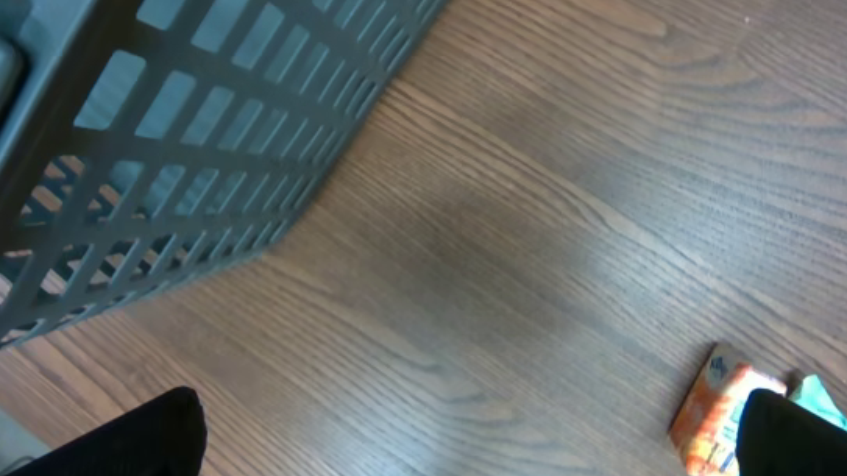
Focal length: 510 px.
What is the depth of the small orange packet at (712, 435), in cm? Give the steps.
Actual size ≈ 7.4 cm
Edges: (690, 475), (751, 366)
Size in the image = √((751 − 690)² + (475 − 366)²) = 125 px
Depth = focal length × actual size / size in the image = 510 × 7.4 / 125 = 30.2 cm
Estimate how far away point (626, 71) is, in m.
0.346
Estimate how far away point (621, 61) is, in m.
0.346
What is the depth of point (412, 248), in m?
0.377
